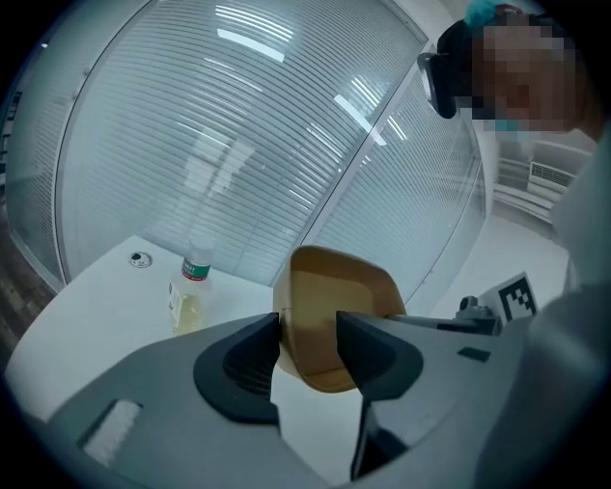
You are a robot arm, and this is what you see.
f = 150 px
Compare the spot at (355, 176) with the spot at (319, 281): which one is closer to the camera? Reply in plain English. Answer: The spot at (319, 281) is closest.
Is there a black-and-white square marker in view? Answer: Yes, there's a black-and-white square marker on the right side.
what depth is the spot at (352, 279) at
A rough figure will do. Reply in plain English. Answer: That's 156 mm.
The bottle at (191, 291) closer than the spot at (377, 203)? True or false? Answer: True
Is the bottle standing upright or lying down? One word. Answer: Upright
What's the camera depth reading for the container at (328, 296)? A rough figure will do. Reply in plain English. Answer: Maybe 139 mm.
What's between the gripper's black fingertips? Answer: A tan, open-topped container is between the black fingertips.
